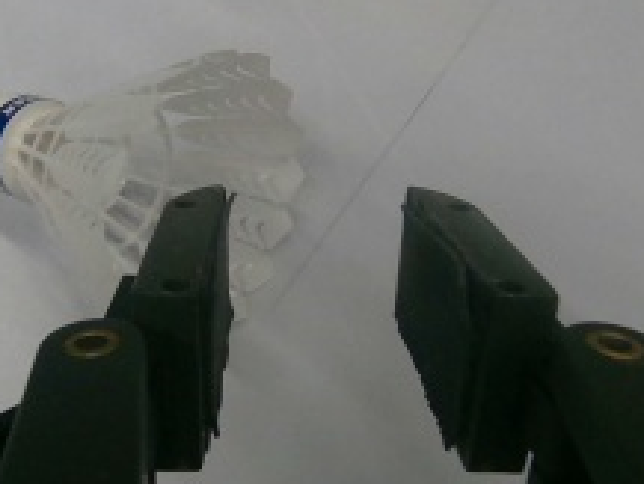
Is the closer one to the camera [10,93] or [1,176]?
[1,176]

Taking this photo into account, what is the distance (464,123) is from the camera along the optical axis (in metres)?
0.176

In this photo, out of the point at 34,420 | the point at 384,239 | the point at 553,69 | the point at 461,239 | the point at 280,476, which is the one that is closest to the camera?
the point at 34,420

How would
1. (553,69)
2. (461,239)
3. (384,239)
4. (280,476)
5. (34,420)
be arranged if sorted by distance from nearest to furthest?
1. (34,420)
2. (461,239)
3. (280,476)
4. (384,239)
5. (553,69)

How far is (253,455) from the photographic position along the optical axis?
0.143 metres

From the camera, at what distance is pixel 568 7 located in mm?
191

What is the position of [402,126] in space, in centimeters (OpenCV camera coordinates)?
(2.1, -3.1, 17.5)

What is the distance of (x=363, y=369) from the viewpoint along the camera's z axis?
0.151 m

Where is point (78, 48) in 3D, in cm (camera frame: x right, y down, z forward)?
(-7.2, -5.7, 18.3)

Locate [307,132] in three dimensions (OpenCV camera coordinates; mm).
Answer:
(-4, -30, 173)

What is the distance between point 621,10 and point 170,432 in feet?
0.586

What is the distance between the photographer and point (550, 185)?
169 millimetres

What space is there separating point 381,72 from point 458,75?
0.83 inches

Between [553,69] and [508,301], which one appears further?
[553,69]

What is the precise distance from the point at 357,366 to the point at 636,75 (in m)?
0.112

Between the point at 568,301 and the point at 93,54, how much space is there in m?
0.144

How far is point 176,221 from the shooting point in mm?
90

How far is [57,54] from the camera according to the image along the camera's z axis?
0.182 meters

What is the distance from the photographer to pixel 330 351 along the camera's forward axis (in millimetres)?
152

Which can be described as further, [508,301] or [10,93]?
[10,93]

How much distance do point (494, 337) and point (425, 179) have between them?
0.322 feet

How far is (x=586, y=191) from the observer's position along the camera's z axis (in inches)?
6.65
